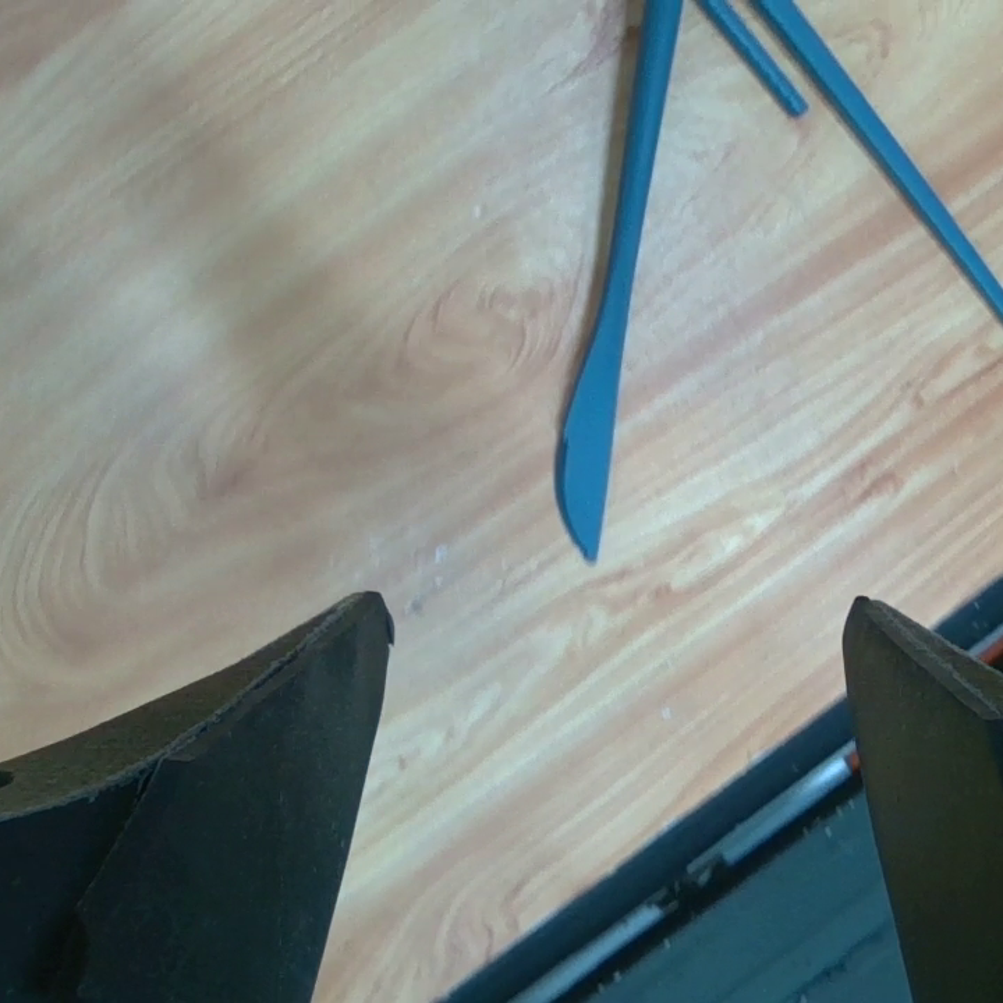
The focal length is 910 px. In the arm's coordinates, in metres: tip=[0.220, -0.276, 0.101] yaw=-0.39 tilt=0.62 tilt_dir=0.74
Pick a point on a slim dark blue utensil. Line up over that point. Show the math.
Slim dark blue utensil: at (839, 92)
Spot straight below the gripper: (512, 472)
Offset right in the picture ≈ 0.081 m
Offset up in the picture ≈ 0.093 m
Picture right, in the arm's axes = (cos(yaw), sin(yaw)) = (cos(-0.39), sin(-0.39)) = (0.925, -0.380)
Picture up, in the arm's axes = (-sin(yaw), cos(yaw)) = (0.380, 0.925)
Move = offset right × picture right + offset up × picture up = 0.081 × (0.925, -0.380) + 0.093 × (0.380, 0.925) = (0.110, 0.055) m
New position = tip + move = (0.220, -0.276) + (0.110, 0.055) = (0.330, -0.221) m
Distance to move = √(0.110² + 0.055²) = 0.123 m
Lined up already (within 0.02 m)? 0.123 ≥ 0.02, so no
